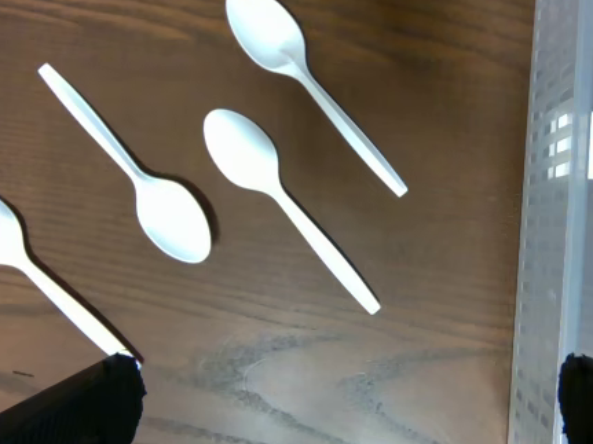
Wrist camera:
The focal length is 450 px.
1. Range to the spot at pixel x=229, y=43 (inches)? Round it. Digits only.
12
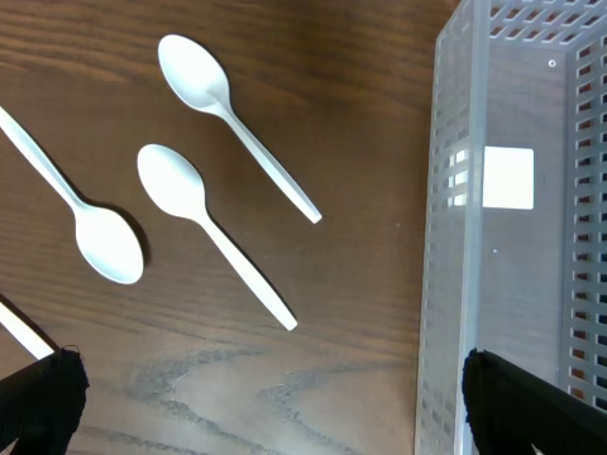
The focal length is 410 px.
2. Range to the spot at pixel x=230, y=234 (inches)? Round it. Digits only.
12
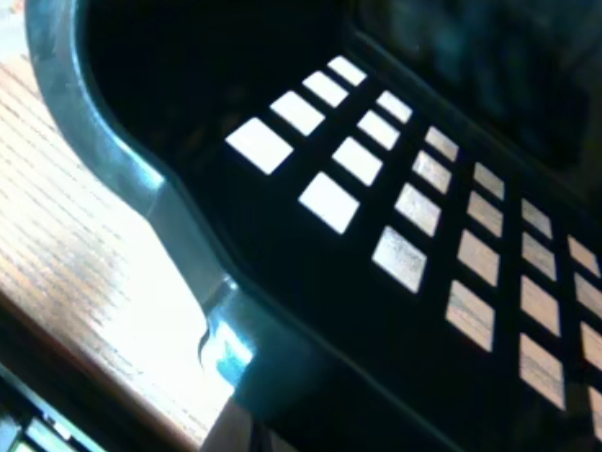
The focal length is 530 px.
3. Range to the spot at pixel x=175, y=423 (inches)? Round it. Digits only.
8
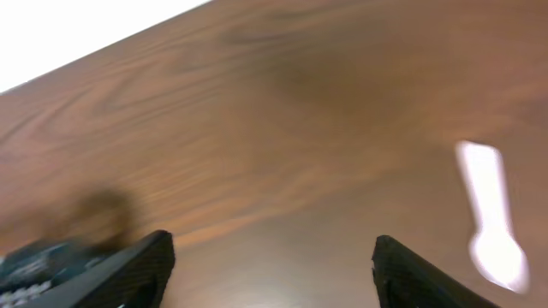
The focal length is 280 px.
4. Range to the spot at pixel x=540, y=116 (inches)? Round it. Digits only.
13
